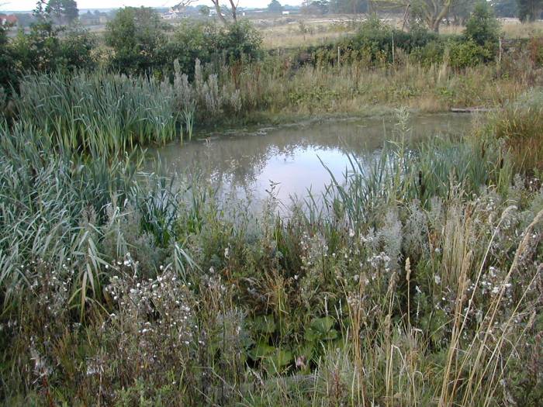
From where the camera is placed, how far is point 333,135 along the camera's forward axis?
29.9ft

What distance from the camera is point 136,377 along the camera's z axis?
2.14 metres

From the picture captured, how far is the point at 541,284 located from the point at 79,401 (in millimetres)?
2068

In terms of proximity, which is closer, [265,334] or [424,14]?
[265,334]

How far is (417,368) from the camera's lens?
2.46 m

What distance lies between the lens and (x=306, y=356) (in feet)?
9.29

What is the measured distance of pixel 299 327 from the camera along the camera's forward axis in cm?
313

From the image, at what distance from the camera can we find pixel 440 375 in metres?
2.40

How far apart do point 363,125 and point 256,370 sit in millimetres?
7484

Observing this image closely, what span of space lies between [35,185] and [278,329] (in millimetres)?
2090

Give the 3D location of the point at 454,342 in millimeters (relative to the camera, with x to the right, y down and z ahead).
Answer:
(619, 469, 1956)

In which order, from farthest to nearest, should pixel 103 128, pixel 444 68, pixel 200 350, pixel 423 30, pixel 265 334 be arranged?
pixel 423 30 → pixel 444 68 → pixel 103 128 → pixel 265 334 → pixel 200 350

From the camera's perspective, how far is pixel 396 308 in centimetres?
322

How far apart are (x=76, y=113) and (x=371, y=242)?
5.73 metres

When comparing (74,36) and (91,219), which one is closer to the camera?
(91,219)

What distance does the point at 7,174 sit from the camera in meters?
4.25

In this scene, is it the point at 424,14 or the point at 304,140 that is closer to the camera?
the point at 304,140

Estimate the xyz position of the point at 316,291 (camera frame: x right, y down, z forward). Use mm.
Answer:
(243, 478, 3160)

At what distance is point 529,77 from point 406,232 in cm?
952

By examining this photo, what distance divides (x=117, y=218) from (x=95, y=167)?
79cm

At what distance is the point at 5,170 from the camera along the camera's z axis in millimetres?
4105

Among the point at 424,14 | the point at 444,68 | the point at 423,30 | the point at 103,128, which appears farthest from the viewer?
the point at 424,14

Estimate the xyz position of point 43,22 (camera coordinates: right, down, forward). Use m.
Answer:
(-4.14, -3.29, 10.54)
